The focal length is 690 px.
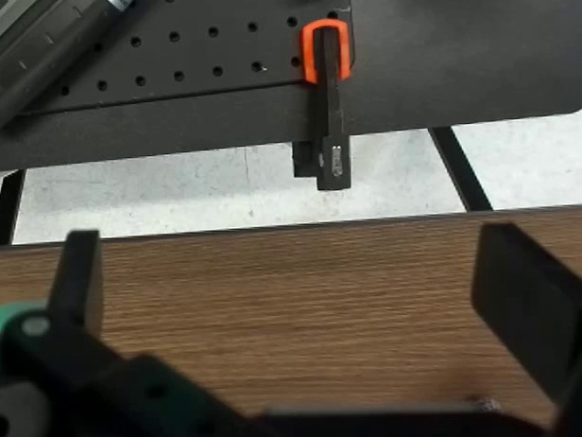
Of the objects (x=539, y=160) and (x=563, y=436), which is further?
(x=539, y=160)

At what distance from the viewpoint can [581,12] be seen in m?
0.487

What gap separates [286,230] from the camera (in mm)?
501

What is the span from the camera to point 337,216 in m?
1.242

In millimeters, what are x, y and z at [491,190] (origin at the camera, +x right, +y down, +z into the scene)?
(335, -50, 1253)

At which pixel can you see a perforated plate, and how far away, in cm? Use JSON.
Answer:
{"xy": [195, 57], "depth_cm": 45.8}

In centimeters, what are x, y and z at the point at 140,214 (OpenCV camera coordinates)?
(-26.7, -0.7, 120.6)

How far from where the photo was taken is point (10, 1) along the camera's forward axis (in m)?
0.410

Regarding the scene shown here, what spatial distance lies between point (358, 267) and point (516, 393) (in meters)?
0.148

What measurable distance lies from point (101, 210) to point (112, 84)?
0.778 meters

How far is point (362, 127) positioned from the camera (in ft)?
1.601

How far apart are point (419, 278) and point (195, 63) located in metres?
0.219

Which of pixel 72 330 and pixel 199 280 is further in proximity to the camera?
pixel 199 280

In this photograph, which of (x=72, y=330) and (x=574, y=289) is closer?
(x=72, y=330)

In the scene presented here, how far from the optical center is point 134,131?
1.541 ft

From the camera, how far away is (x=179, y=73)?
46.2 cm

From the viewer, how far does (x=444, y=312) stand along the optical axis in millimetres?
523

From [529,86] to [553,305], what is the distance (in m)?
0.384
